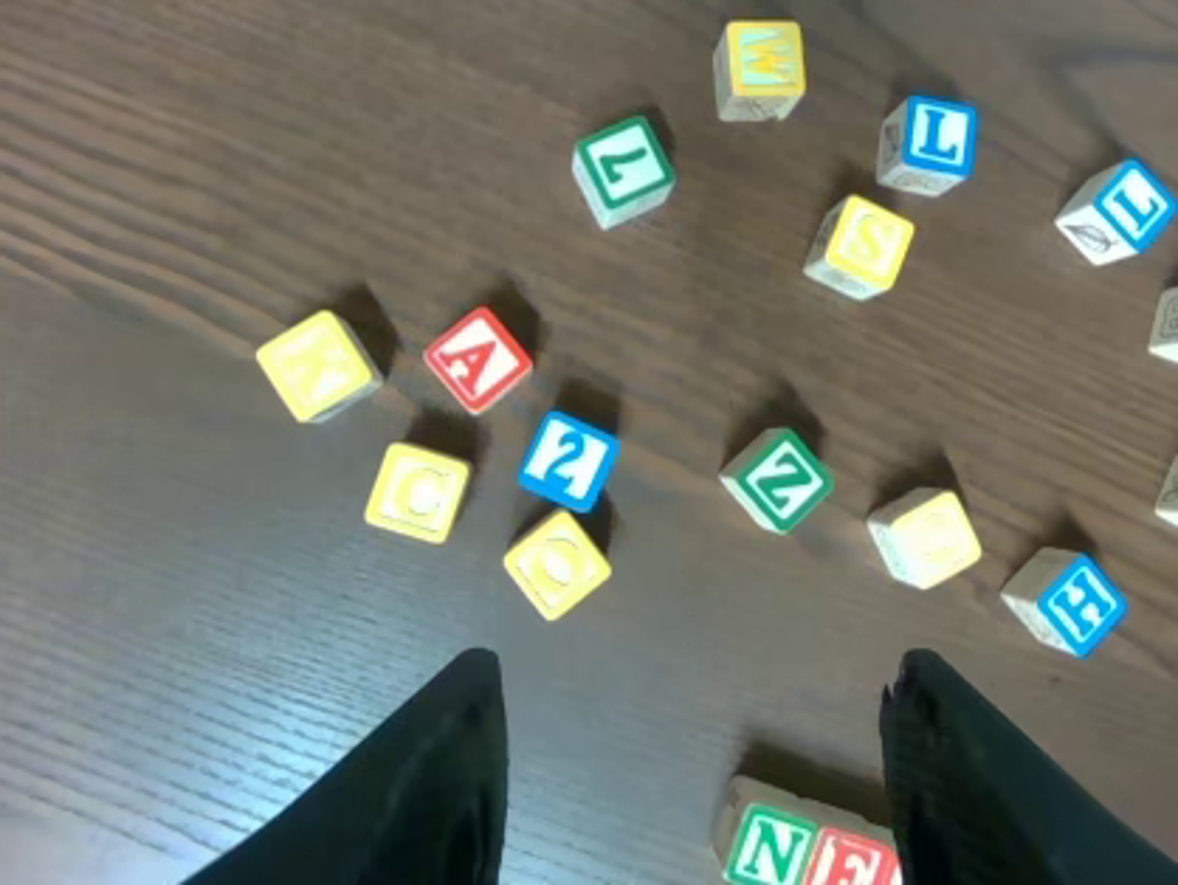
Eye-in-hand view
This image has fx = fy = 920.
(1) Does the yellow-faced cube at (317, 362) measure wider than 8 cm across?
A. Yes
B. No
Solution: B
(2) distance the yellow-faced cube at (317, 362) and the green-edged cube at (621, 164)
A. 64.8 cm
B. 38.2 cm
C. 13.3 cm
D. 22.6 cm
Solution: C
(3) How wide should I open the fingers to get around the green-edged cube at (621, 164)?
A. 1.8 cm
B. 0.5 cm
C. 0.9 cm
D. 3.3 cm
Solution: D
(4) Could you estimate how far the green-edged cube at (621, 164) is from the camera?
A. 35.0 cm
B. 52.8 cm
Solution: A
